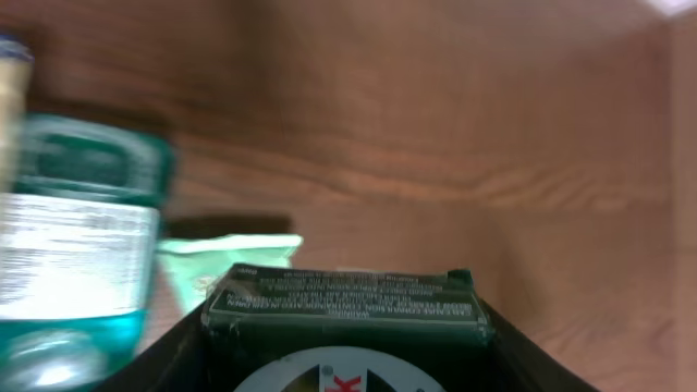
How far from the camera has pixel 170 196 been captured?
0.735 ft

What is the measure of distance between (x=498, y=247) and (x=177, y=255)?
12.21 inches

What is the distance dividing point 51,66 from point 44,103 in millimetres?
22

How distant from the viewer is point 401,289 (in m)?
0.078

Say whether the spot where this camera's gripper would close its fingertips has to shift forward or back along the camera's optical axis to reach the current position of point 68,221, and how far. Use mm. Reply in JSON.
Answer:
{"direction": "forward", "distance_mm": 79}

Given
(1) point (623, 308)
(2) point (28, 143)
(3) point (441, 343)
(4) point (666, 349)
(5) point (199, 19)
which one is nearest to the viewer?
(3) point (441, 343)

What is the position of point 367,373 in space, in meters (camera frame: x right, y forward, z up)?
(0.003, 0.068, -0.034)

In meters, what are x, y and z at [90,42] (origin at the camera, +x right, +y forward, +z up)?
(-0.152, 0.204, 0.090)

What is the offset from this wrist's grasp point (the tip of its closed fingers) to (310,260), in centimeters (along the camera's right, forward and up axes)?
(-3.0, 17.6, -1.5)

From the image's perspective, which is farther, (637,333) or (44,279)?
(637,333)

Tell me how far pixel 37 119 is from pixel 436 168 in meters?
0.288

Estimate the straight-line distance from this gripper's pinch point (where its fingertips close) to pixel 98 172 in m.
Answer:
0.162

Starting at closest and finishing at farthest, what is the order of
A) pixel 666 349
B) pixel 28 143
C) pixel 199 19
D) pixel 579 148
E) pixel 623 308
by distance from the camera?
1. pixel 28 143
2. pixel 199 19
3. pixel 579 148
4. pixel 623 308
5. pixel 666 349

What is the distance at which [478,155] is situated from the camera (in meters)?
0.365

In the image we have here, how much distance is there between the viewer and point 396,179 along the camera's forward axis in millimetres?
312

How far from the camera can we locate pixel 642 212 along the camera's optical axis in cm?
54.9

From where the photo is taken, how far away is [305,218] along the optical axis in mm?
270

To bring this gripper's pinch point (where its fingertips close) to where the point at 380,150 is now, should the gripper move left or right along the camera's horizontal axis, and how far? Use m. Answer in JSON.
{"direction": "right", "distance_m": 0.025}

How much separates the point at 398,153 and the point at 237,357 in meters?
0.262

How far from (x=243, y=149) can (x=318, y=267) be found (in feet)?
0.341

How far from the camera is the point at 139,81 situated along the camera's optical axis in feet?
0.709

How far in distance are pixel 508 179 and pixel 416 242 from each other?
145 mm

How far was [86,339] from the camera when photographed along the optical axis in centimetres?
17.8

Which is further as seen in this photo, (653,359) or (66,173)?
(653,359)

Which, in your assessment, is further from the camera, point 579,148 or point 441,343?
point 579,148

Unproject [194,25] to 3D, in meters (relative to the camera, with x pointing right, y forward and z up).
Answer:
(-0.104, 0.232, 0.113)

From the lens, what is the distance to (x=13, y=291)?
0.537 ft
